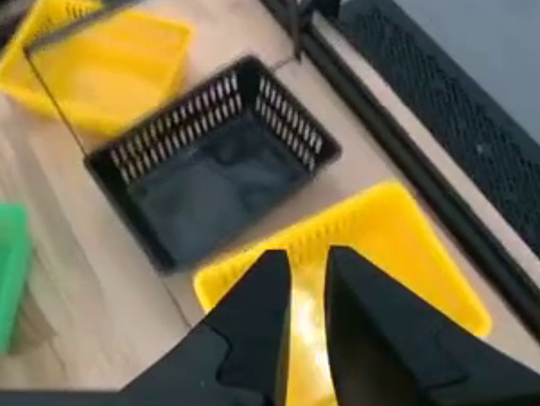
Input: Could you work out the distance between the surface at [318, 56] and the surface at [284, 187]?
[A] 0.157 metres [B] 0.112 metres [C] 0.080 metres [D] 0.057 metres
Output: A
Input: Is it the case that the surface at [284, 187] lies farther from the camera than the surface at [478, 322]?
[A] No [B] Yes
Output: B
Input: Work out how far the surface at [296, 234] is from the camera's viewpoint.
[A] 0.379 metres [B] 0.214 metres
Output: A
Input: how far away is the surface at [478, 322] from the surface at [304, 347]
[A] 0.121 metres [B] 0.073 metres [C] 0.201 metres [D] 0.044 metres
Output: A
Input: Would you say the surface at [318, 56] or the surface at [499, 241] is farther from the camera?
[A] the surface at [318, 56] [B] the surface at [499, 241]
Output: A
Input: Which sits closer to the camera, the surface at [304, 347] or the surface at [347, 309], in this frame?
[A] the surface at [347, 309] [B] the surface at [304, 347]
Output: A
